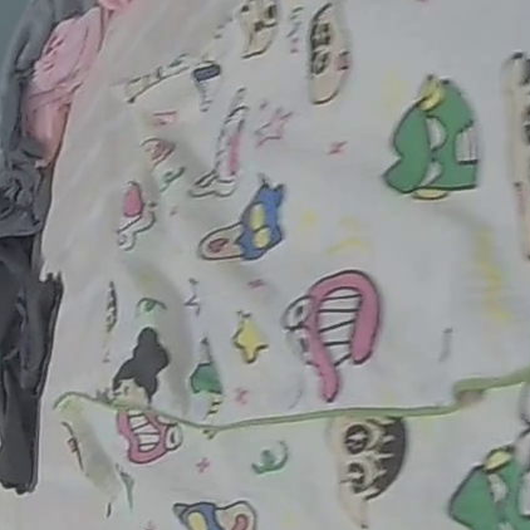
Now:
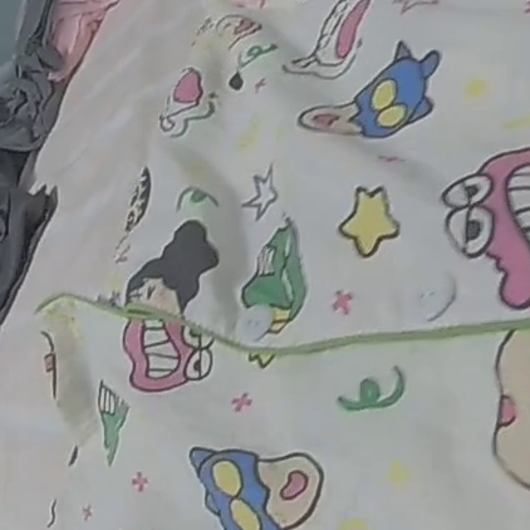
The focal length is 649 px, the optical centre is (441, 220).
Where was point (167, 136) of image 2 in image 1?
[121, 250]
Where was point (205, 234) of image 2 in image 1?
[157, 337]
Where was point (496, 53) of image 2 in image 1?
[316, 189]
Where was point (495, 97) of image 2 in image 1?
[319, 226]
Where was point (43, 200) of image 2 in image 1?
[51, 286]
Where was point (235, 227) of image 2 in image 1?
[181, 325]
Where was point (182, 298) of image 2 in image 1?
[148, 392]
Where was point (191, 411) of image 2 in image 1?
[171, 475]
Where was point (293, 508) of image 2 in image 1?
out of view
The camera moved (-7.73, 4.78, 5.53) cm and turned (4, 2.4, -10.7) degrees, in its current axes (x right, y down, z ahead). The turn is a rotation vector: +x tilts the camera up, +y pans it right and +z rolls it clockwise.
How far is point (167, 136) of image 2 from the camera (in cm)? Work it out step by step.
In image 1: (121, 250)
Lens distortion: too large to triangulate
Depth by eye ~ 31.5 cm
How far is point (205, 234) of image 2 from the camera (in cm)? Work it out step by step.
In image 1: (157, 337)
Lens distortion: too large to triangulate
Depth by eye ~ 25.8 cm
